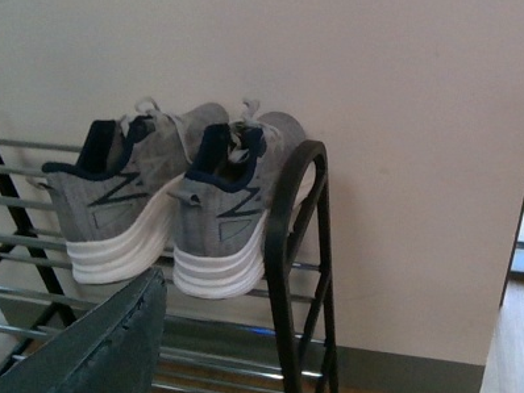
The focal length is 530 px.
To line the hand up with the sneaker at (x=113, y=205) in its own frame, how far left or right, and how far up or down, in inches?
left by 7.4 in, down by 6.3 in
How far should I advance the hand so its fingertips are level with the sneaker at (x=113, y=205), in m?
0.265 m
